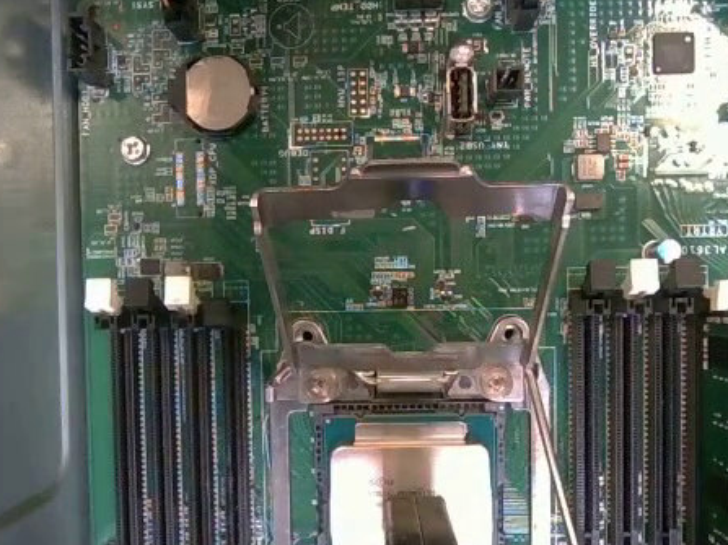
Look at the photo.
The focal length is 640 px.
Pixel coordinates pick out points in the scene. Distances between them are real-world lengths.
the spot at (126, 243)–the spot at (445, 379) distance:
4 inches
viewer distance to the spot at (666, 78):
7 inches
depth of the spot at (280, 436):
7 inches
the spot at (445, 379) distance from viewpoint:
7 inches
